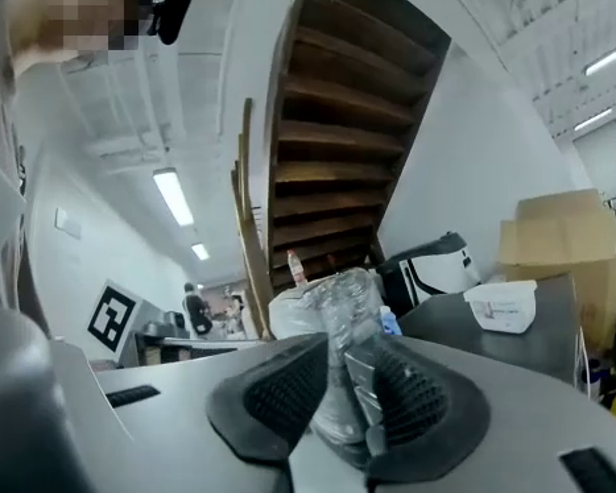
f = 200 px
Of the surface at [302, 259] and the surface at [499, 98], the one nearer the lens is the surface at [499, 98].
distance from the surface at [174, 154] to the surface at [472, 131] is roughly 8.3 feet
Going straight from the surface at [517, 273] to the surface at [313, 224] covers 5.0 feet.
